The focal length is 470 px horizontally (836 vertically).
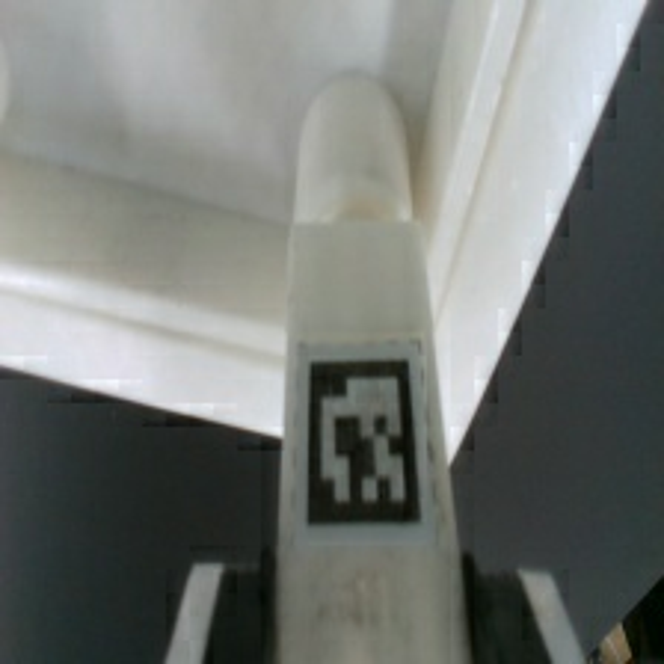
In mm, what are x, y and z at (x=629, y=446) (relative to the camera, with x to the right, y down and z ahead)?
(129, 30, 206)

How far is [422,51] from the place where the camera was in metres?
0.128

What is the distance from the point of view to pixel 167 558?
260mm

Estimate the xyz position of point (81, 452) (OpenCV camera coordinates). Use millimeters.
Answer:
(-118, 33, 218)

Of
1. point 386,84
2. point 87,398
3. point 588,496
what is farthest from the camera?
point 588,496

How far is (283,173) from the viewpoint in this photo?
0.145 meters

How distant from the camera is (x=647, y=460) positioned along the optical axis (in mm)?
211

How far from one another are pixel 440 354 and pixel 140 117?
0.317 feet

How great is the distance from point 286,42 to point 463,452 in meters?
0.133

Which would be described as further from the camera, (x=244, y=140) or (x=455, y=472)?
(x=455, y=472)

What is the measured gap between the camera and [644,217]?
0.154 meters

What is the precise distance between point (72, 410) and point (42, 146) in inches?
3.36

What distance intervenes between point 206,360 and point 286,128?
0.046 metres

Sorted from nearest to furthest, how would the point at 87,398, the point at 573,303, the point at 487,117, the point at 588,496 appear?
the point at 487,117 < the point at 573,303 < the point at 87,398 < the point at 588,496

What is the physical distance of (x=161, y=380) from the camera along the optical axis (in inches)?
5.69

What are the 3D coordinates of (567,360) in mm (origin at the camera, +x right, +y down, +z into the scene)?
(90, 7, 184)

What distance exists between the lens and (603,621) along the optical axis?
0.284 m

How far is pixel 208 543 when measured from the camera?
0.252 meters

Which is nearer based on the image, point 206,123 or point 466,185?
point 466,185

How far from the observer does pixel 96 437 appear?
21.2cm

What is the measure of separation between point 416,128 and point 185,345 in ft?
0.254

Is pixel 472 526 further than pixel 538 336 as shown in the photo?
Yes

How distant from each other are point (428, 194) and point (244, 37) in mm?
56
